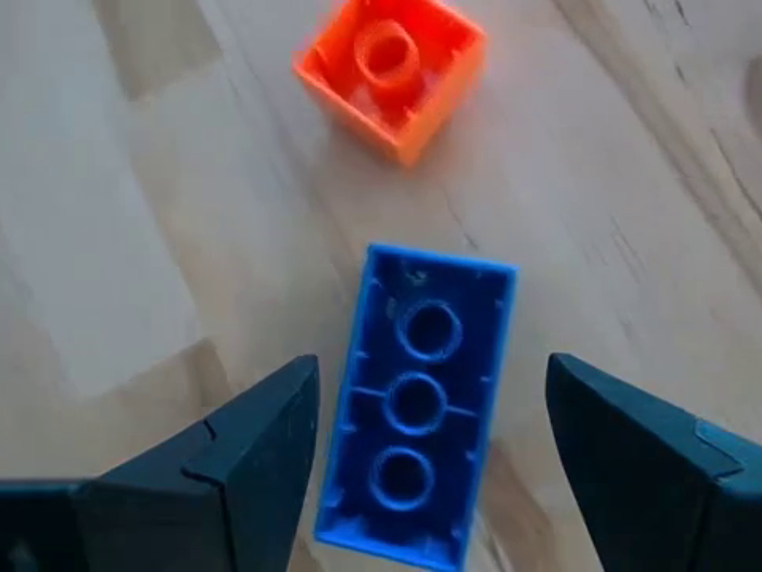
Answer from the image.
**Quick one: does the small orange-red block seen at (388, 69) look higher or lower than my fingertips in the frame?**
In the frame, the small orange-red block seen at (388, 69) appears higher than the fingertips.

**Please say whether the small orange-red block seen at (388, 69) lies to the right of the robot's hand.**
No.

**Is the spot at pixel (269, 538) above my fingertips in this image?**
No.

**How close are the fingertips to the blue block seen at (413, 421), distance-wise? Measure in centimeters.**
1.2cm.

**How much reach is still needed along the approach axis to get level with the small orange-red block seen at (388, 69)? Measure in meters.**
Something like 0.032m.

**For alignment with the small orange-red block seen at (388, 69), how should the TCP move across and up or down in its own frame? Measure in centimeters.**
Shift 1.1cm left and 6.1cm up.

